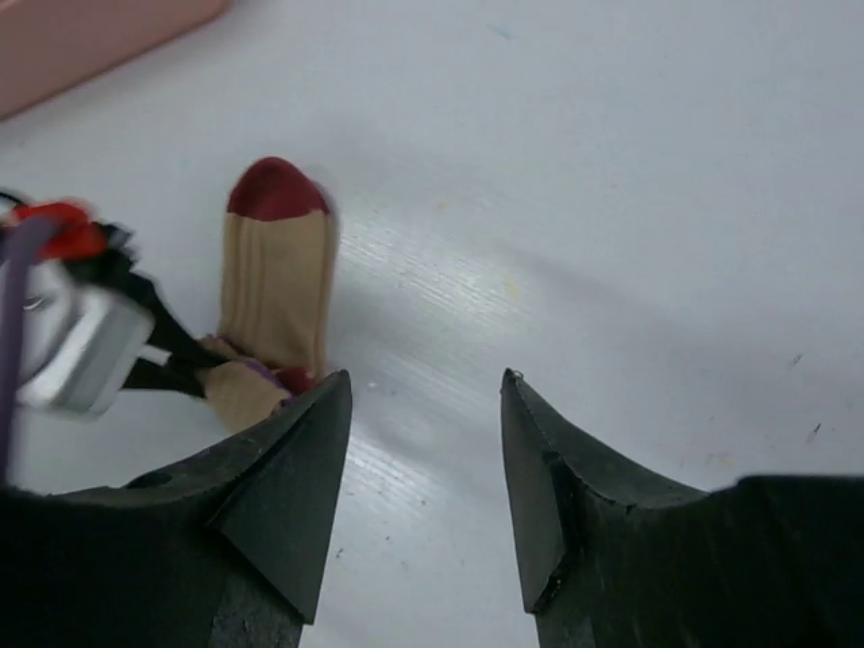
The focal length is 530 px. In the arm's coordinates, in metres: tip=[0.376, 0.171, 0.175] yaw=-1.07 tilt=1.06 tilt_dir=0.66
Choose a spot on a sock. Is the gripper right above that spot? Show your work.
Sock: at (280, 228)
Where the gripper would land: (516, 396)
Error right in the picture ≈ -0.153 m
Error up in the picture ≈ 0.111 m
Picture right, in the arm's axes = (cos(yaw), sin(yaw)) = (cos(-1.07), sin(-1.07)) = (0.480, -0.877)
Picture up, in the arm's axes = (-sin(yaw), cos(yaw)) = (0.877, 0.480)
Move = error right × picture right + error up × picture up = -0.153 × (0.480, -0.877) + 0.111 × (0.877, 0.480) = (0.024, 0.187) m
Goal = tip + move = (0.376, 0.171) + (0.024, 0.187) = (0.400, 0.358) m
Distance to move = √(0.024² + 0.187²) = 0.189 m
Lined up (within 0.02 m)? 0.189 ≥ 0.02, so no
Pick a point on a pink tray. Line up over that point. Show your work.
Pink tray: at (58, 43)
Where the gripper would land: (516, 396)
Error right in the picture ≈ -0.328 m
Error up in the picture ≈ 0.261 m
Picture right, in the arm's axes = (cos(yaw), sin(yaw)) = (cos(-1.07), sin(-1.07)) = (0.480, -0.877)
Picture up, in the arm's axes = (-sin(yaw), cos(yaw)) = (0.877, 0.480)
Move = error right × picture right + error up × picture up = -0.328 × (0.480, -0.877) + 0.261 × (0.877, 0.480) = (0.071, 0.413) m
Goal = tip + move = (0.376, 0.171) + (0.071, 0.413) = (0.447, 0.584) m
Distance to move = √(0.071² + 0.413²) = 0.419 m
Lined up to begin with (within 0.02 m)? 0.419 ≥ 0.02, so no
